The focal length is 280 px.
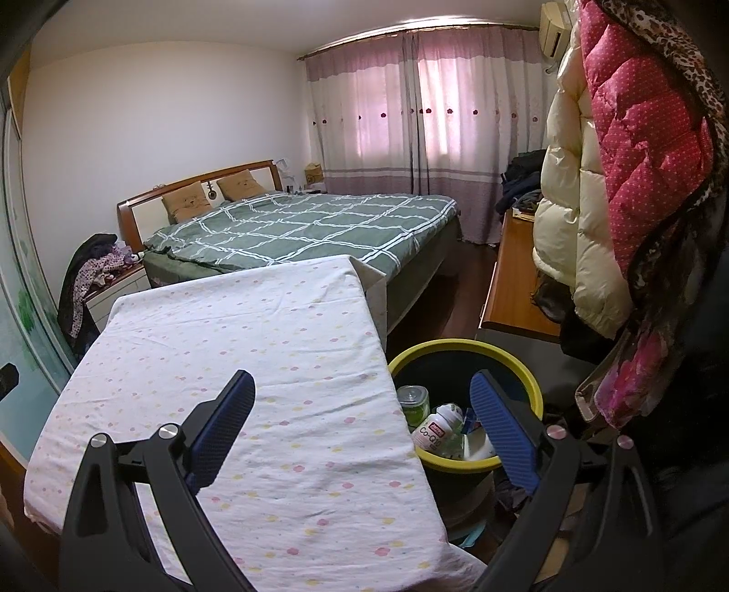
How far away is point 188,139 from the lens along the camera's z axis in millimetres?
2027

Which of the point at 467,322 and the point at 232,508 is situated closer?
the point at 232,508

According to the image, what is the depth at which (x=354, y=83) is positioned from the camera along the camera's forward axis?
104.30 inches

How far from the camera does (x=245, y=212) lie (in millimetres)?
2270

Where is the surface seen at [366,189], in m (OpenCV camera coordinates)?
(0.058, -1.316, 3.231)

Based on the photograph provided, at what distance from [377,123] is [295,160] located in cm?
118.1

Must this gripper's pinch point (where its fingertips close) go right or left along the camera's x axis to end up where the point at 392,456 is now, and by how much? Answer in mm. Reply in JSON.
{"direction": "right", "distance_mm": 27}

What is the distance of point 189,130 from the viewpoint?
2.002 meters

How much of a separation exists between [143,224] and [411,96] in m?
2.951

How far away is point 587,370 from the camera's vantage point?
1.858 ft

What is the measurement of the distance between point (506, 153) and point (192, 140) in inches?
123.36

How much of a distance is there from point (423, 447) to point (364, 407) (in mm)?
113

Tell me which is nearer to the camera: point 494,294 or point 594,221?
point 594,221

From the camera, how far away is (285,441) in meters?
0.251

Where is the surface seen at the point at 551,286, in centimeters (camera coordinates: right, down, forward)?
(52.4, -3.1, 64.3)

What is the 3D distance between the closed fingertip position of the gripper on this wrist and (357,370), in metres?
0.216

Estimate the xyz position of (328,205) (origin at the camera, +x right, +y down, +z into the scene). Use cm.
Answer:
(-27.1, -75.9, 220.8)

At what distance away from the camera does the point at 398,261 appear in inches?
46.00

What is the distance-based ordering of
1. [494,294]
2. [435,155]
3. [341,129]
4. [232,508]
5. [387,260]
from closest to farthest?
1. [232,508]
2. [494,294]
3. [387,260]
4. [435,155]
5. [341,129]

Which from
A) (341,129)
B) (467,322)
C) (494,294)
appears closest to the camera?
(494,294)

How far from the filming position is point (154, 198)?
6.094ft

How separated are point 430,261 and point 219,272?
1180 millimetres

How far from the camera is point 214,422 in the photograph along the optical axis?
0.076 metres

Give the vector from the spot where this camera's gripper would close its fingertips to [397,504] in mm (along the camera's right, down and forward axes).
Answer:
(29, 138, 59)

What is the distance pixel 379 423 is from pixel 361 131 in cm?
341.9

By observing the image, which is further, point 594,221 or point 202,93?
point 202,93

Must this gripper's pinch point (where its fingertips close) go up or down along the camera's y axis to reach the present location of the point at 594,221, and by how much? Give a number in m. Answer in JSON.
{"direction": "up", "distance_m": 0.138}
